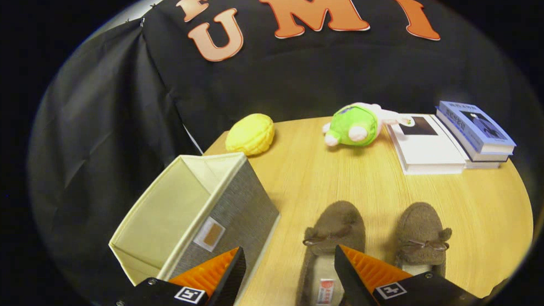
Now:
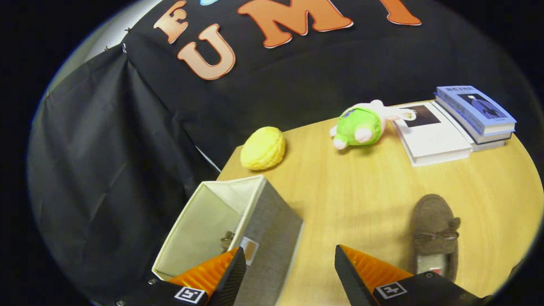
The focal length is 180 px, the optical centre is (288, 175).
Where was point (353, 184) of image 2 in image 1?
[339, 182]
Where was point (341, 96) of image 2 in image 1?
[340, 96]
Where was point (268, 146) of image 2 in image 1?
[256, 132]
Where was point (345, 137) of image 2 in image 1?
[338, 134]
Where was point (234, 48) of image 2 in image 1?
[244, 34]
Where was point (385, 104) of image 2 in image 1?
[384, 109]
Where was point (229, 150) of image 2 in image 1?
[216, 134]
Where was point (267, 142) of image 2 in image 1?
[256, 128]
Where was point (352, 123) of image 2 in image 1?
[348, 120]
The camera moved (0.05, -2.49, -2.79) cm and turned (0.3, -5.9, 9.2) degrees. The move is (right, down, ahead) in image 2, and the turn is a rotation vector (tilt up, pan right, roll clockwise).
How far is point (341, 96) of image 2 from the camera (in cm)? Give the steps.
Same point in image 1: (340, 96)
Lens distortion: too large to triangulate
Depth by eye ≈ 62.0 cm
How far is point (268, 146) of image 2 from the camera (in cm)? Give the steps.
Same point in image 1: (256, 132)
Lens distortion: too large to triangulate
Depth by eye ≈ 54.0 cm
